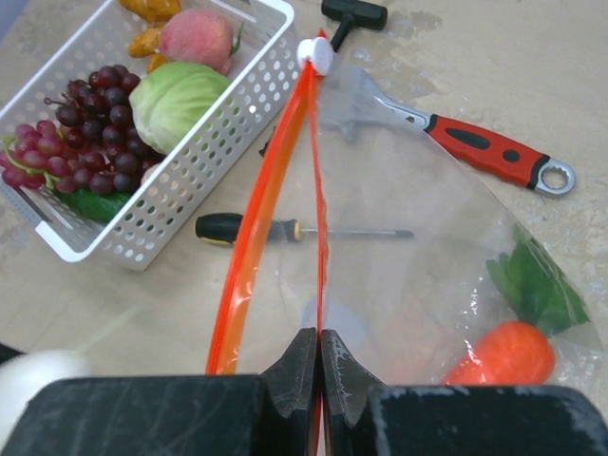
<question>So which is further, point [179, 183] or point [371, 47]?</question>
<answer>Point [371, 47]</answer>
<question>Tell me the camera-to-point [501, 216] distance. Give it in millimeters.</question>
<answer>338 millimetres</answer>
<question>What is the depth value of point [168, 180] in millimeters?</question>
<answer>367 millimetres</answer>
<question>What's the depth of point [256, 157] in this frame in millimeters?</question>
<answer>433 millimetres</answer>
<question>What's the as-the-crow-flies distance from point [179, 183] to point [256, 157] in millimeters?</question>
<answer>88 millimetres</answer>
